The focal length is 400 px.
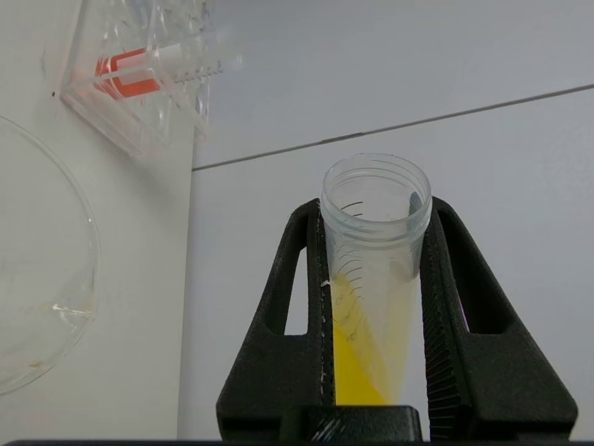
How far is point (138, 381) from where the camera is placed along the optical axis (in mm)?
320

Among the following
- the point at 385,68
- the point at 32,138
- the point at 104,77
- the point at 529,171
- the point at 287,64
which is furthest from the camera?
the point at 287,64

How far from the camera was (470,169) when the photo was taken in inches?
14.81

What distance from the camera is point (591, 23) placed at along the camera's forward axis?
1.274ft

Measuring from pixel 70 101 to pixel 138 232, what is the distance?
112 mm

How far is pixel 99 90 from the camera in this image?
30.6 centimetres

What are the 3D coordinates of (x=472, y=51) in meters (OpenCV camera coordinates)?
(0.191, -0.186, 0.421)

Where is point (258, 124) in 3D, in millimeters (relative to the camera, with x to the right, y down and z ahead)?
(-43, -113, 474)

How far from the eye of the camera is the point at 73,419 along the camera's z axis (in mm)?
258

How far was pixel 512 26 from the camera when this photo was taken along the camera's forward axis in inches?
16.37

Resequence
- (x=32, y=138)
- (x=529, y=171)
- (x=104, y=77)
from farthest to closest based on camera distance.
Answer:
1. (x=529, y=171)
2. (x=104, y=77)
3. (x=32, y=138)

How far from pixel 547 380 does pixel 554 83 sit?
16.64 inches

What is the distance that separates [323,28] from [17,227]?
15.72 inches

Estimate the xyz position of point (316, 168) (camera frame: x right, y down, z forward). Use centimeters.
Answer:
(2.2, -5.8, 43.0)

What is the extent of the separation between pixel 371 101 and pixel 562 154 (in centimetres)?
19.9

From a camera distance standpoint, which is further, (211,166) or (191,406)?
(211,166)

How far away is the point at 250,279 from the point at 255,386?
345mm

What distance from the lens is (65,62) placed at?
12.20 inches

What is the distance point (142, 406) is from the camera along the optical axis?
0.319 metres

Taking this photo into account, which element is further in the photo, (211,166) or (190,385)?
(211,166)

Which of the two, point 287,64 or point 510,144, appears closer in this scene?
point 510,144

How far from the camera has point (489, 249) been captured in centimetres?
34.4

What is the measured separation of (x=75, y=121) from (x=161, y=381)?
0.215 metres
